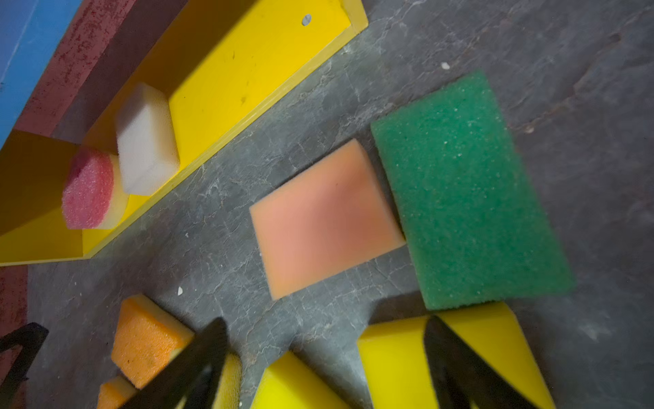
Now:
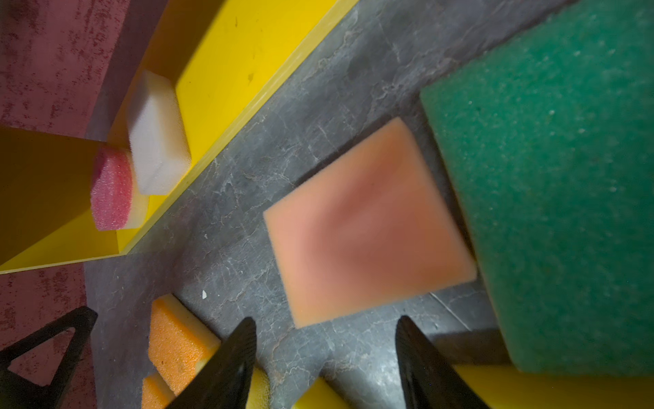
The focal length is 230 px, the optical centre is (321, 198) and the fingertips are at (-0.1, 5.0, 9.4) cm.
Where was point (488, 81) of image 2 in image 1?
[410, 121]
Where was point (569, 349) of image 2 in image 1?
[453, 289]
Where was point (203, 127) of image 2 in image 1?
[194, 137]
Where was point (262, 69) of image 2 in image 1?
[254, 94]
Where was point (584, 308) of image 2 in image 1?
[461, 262]
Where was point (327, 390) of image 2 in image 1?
[294, 360]
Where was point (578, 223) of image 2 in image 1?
[458, 209]
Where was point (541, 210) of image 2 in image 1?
[439, 202]
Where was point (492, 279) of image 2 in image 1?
[412, 248]
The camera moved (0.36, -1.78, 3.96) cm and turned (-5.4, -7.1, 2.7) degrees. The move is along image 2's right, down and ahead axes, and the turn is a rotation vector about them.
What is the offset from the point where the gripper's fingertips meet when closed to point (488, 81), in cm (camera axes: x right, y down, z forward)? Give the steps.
Same point in image 1: (410, 121)
Lens distortion: small
With the camera's turn undone = (410, 121) rotated by (5.4, 7.1, -2.7) degrees = (444, 85)
Disparity in x = 444 - 488 = -44 px
Pixels from centre = 444 - 321 = 123 px
Depth = (focal length · move right - pixels from centre · move ahead) / disparity = (230 · 0.36 - 123 · 3.96) / (-44) = (82.8 - 487.08) / (-44) = -404.28 / (-44) = 9.2 cm
Right of the camera ≈ 6.7 cm
Down from the camera ≈ -4.4 cm
Offset = (right, down, depth) - fingertips = (6.7, -4.4, 9.2) - (-0.1, 5.0, 9.4) = (6.8, -9.4, -0.2) cm
Between the fingers? no
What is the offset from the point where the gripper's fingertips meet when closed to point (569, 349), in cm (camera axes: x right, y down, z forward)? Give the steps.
Same point in image 1: (453, 289)
Lens distortion: small
With the camera's turn undone = (453, 289) rotated by (5.4, 7.1, -2.7) degrees = (493, 264)
Disparity in y = 264 - 349 = -85 px
Pixels from centre = 264 - 198 = 66 px
Depth = (focal length · move down - pixels from centre · move ahead) / disparity = (230 · (-1.78) - 66 · 3.96) / (-85) = (-409.4 - 261.36) / (-85) = -670.76 / (-85) = 7.9 cm
Right of the camera ≈ 8.5 cm
Down from the camera ≈ 4.9 cm
Offset = (right, down, depth) - fingertips = (8.5, 4.9, 7.9) - (-0.1, 5.0, 9.4) = (8.6, -0.1, -1.5) cm
Between the fingers? no
